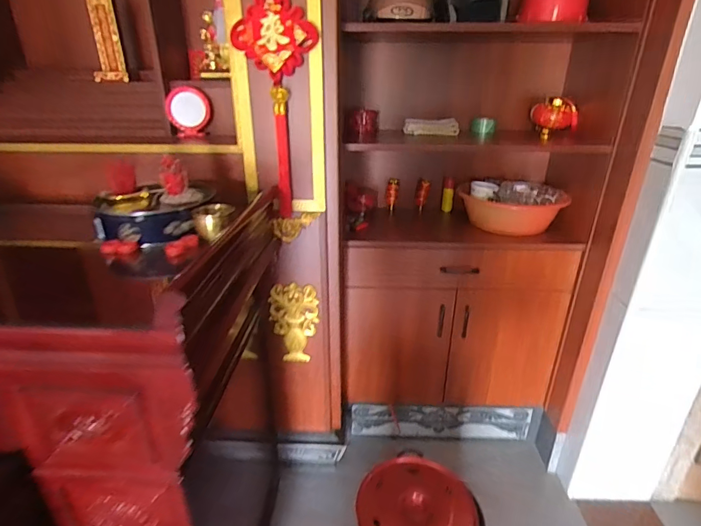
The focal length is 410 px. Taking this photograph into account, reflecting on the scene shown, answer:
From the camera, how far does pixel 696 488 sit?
1.421m

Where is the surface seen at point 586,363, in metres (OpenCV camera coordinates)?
(0.780, 0.332, 1.345)

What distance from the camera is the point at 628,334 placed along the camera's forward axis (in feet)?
3.920

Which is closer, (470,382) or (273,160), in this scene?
(273,160)

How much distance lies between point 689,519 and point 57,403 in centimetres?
199.8

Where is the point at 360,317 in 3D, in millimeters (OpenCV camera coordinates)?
(37, 195, 1460)

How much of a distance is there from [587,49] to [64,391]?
1.712 metres

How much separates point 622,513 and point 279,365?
1282 millimetres

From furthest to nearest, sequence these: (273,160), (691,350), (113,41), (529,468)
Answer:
1. (529,468)
2. (113,41)
3. (691,350)
4. (273,160)

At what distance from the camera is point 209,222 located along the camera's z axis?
0.845 meters

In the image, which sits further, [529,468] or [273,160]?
[529,468]

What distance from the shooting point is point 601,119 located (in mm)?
1368

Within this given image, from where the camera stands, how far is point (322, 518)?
1444 mm

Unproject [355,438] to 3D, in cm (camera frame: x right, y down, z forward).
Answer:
(1.9, 72.9, 169.0)

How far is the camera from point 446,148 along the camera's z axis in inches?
61.85

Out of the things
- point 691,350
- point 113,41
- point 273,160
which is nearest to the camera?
point 273,160

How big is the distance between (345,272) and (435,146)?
0.617 m

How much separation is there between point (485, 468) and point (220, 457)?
1029 mm

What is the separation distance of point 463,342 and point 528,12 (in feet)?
3.553

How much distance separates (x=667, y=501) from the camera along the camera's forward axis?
144.1 centimetres

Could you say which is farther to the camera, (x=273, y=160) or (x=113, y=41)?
(x=113, y=41)

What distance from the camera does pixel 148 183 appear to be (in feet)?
3.126

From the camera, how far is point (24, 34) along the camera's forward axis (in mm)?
1431
